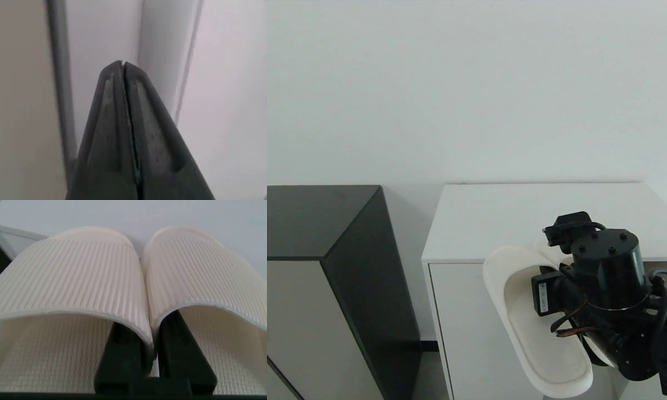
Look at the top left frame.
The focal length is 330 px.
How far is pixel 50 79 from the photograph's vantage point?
0.47 m

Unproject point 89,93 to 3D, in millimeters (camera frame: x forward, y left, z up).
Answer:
(866, 121, 19)

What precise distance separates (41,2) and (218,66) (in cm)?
27.6

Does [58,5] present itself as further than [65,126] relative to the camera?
No

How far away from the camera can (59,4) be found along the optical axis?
41.6 centimetres

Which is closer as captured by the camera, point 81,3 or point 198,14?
point 198,14

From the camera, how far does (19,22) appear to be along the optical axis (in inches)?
15.85

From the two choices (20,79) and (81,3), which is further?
(81,3)

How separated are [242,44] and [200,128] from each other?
6.81 inches

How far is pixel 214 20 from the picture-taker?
45.0cm

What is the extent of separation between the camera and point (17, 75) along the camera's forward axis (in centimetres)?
45.7

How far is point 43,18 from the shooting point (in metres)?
0.41

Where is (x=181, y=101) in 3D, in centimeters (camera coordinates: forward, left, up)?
(54.2, -7.6, -0.3)

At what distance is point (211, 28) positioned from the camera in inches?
18.03

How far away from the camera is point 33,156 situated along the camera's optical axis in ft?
1.91

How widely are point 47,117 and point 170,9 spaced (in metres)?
0.26

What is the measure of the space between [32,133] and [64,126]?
0.184ft

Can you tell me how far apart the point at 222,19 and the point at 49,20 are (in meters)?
0.23

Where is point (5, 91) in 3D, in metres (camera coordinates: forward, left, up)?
(0.473, 0.194, 0.013)

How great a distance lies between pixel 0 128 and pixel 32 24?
20.7 centimetres

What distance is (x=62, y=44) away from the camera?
0.45 m
